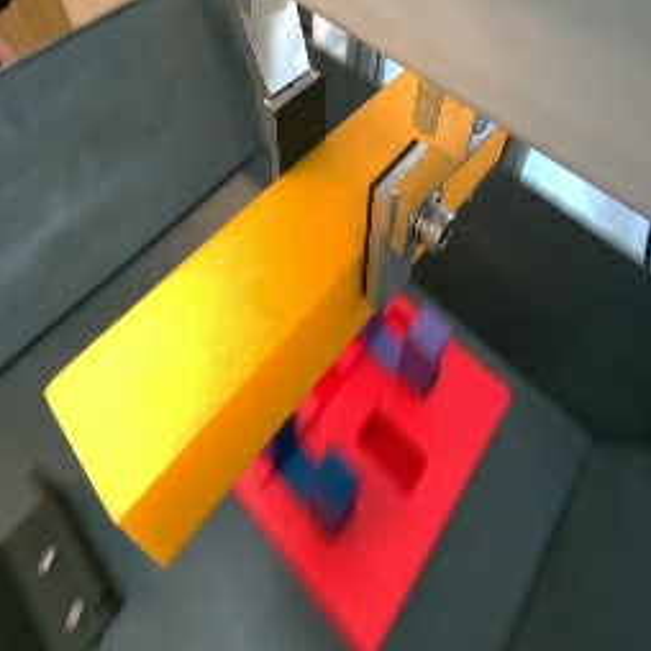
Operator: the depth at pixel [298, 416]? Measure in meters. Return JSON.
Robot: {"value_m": 0.383}
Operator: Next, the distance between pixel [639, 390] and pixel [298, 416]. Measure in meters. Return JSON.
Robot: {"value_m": 0.322}
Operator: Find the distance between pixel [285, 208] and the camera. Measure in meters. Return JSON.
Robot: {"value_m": 0.140}
